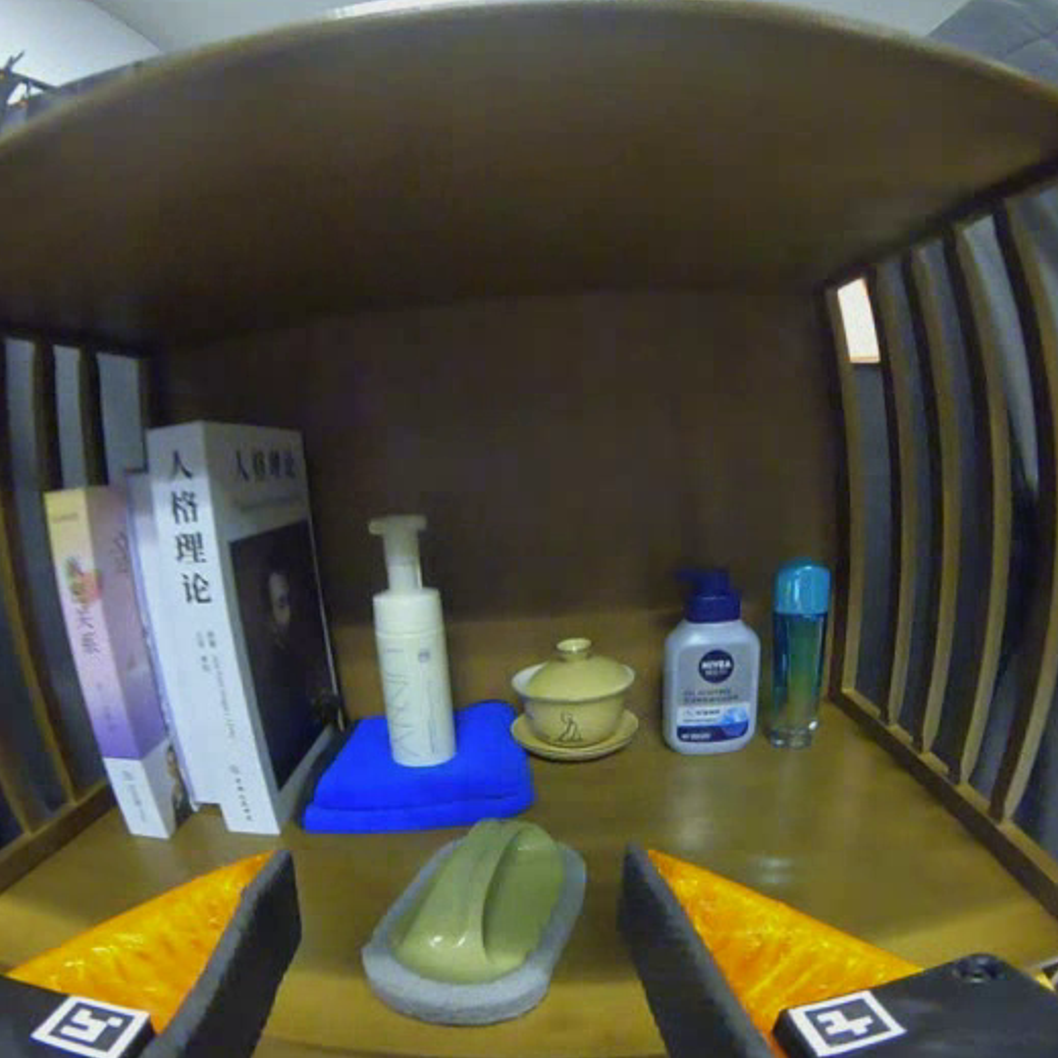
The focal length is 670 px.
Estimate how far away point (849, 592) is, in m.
0.435
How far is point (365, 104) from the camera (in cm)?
16.2
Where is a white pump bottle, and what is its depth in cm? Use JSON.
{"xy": [412, 606], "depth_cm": 39.7}
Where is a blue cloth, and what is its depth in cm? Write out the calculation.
Pixel: (376, 794)
Edge pixels: (318, 785), (526, 756)
Size in the image = √((526 − 318)² + (785 − 756)²) = 210 px
Actual size ≈ 12.5 cm
Distance = focal length × actual size ÷ size in the image = 670 × 12.5 ÷ 210 = 39.9 cm
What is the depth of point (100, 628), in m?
0.317
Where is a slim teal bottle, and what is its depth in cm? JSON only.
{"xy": [802, 600], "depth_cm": 37.6}
